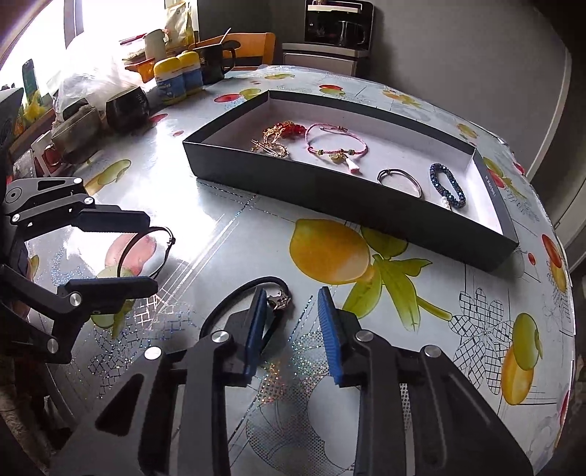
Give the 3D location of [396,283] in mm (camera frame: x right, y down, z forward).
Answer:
(70, 28, 136)

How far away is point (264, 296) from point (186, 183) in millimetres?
149

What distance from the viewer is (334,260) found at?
0.481 ft

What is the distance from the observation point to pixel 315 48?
2.636ft

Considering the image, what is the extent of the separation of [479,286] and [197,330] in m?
0.206

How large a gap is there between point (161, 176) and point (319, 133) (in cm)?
18.9

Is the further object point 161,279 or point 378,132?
point 378,132

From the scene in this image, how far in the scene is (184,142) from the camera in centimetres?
16.9

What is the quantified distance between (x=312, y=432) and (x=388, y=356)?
0.211 ft

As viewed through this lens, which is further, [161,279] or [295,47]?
[295,47]

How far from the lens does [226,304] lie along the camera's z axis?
12.6 cm

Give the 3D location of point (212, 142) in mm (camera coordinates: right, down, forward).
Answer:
(-79, -100, 206)

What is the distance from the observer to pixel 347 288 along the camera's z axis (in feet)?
0.440

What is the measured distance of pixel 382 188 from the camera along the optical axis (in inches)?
5.18

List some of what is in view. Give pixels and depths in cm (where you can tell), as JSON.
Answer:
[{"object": "silver bangle", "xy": [399, 179]}, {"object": "blue beaded bracelet", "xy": [446, 185]}, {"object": "black cord bracelet", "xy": [238, 298]}, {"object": "black jewelry box", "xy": [329, 190], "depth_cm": 15.2}, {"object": "fruit-print cloth", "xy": [329, 252], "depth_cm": 15.1}, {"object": "orange chair", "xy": [253, 44]}]

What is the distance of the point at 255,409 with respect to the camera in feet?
0.296

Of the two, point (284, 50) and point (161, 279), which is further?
point (284, 50)

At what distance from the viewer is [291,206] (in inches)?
6.97
